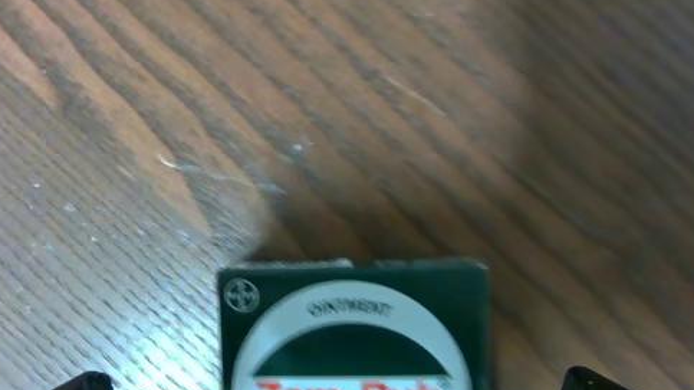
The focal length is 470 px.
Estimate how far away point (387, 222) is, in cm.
13.4
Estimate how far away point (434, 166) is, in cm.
13.3
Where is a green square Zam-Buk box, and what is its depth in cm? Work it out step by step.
Position in the image: (355, 343)
Edge pixels: (223, 376), (487, 373)
Size in the image = √((487 - 223)² + (376 - 373)²) = 264 px
Real size ≈ 6.2 cm
Distance = focal length · real size / size in the image = 470 · 6.2 / 264 = 11.0 cm
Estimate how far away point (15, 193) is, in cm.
14.1
